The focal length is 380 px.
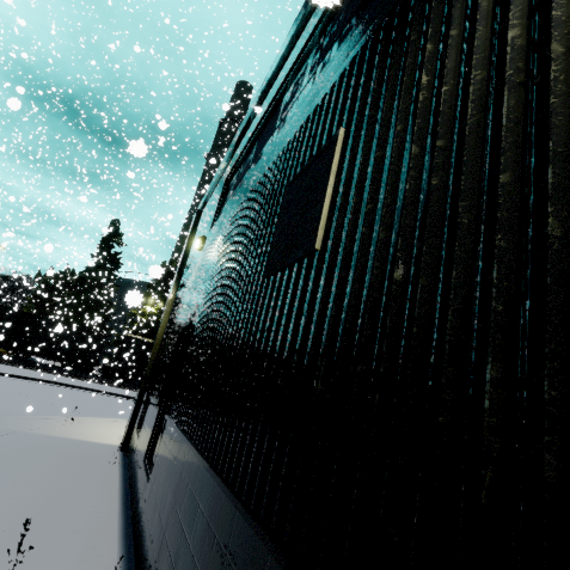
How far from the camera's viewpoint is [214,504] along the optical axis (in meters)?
2.92

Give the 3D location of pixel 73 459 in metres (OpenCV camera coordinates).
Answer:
(-4.85, 3.97, 8.54)

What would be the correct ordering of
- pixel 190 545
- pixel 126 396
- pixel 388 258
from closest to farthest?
pixel 388 258 < pixel 190 545 < pixel 126 396

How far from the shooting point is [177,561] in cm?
332

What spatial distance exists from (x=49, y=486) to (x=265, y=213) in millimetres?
6301

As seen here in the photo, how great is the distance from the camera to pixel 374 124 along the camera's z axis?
2.42 metres

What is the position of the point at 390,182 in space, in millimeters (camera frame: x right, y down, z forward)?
(544, -544, 2028)

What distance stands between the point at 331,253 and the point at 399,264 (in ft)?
2.34

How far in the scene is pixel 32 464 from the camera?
7.48 m

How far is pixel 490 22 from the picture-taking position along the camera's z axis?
66.0 inches

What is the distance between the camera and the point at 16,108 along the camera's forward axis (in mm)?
3508

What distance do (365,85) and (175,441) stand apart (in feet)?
15.1

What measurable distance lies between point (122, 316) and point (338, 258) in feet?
177

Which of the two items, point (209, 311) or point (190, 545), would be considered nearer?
point (190, 545)

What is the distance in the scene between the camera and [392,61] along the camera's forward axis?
97.1 inches

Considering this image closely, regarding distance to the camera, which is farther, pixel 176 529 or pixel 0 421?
pixel 0 421

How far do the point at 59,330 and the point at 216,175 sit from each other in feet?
18.7

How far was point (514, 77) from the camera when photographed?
57.1 inches

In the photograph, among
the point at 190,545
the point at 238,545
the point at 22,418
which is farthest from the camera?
the point at 22,418

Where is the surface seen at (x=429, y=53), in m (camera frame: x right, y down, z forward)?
(0.77, -1.25, 2.07)

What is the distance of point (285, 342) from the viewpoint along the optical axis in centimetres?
265

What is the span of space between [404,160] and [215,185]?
966cm

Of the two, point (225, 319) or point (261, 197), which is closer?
point (225, 319)
